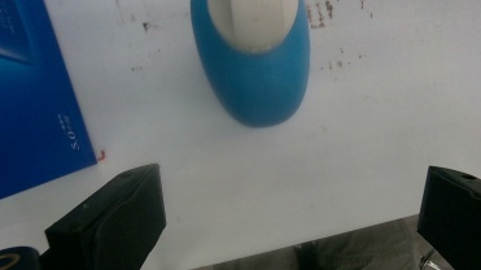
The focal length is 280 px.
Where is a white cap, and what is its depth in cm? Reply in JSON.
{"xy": [253, 22], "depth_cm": 9.8}
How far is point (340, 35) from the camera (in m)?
0.286
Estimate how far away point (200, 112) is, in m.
0.288
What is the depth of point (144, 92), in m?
0.280
